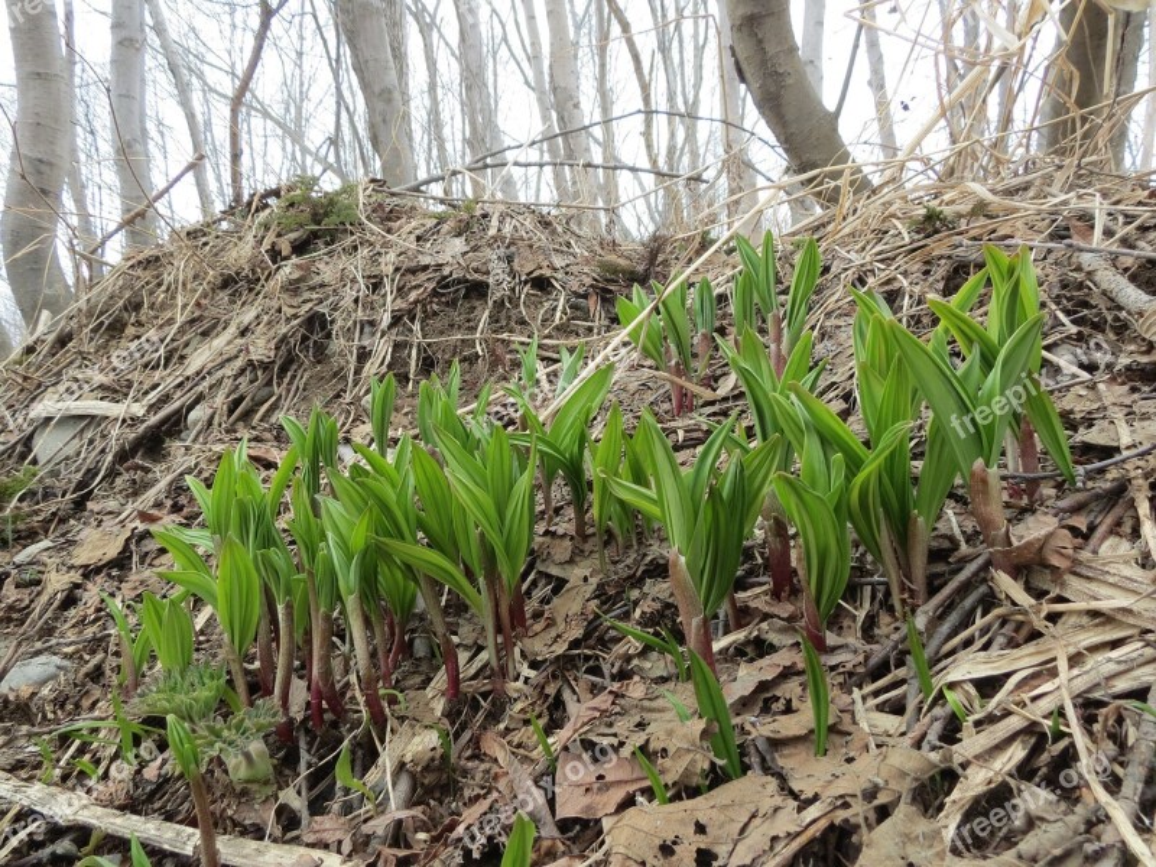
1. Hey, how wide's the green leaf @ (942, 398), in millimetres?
28
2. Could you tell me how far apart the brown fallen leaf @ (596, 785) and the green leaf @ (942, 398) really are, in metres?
0.36
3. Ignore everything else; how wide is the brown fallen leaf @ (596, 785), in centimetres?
6
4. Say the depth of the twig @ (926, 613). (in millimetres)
640
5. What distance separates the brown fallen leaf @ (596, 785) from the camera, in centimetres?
62
